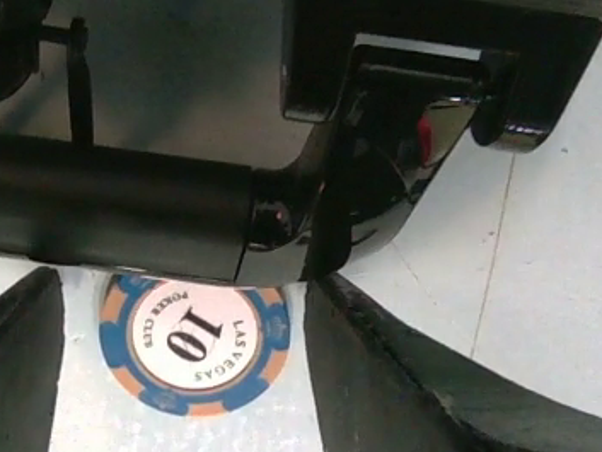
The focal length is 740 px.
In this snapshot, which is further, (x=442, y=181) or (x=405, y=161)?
(x=442, y=181)

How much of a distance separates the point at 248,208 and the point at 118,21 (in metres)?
0.045

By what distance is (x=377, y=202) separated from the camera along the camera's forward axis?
0.115 meters

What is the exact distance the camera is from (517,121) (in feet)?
0.317

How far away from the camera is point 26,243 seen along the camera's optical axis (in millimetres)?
123

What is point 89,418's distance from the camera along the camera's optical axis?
16.0 centimetres

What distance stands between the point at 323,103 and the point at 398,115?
11mm

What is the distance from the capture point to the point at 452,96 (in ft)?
0.320

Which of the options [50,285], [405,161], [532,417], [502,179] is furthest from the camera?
[502,179]

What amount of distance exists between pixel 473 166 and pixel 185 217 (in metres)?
0.060

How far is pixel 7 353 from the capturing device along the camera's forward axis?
0.099 metres

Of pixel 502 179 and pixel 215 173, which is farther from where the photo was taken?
pixel 502 179

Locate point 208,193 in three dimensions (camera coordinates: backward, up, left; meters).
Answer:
(-0.121, 0.005, 0.016)

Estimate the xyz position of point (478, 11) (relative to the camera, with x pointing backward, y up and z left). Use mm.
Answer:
(-88, 25, -20)

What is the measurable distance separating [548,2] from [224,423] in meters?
0.113

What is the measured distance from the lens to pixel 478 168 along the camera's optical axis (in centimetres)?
14.9

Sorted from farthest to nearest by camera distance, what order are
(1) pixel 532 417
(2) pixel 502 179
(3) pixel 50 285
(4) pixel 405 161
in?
(2) pixel 502 179
(3) pixel 50 285
(4) pixel 405 161
(1) pixel 532 417

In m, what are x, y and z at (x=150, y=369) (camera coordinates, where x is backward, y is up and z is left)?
(-0.157, -0.031, 0.033)

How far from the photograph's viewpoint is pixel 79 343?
0.154m

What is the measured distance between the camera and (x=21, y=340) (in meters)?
0.106

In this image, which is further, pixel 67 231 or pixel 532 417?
pixel 67 231

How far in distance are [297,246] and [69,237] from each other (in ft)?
0.128
